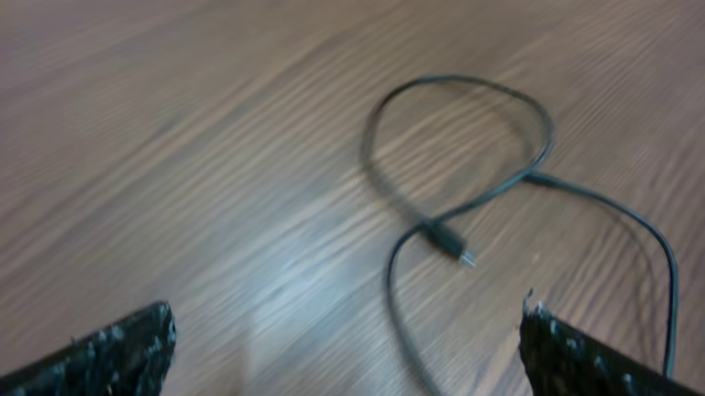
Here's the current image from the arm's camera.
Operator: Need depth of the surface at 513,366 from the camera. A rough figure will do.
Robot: 24 cm
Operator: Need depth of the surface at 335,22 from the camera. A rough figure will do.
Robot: 34 cm
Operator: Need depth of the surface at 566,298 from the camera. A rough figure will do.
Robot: 26 cm
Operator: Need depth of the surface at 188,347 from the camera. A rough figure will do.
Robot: 22 cm
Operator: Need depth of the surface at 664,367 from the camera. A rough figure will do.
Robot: 25 cm
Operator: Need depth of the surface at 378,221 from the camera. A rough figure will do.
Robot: 27 cm
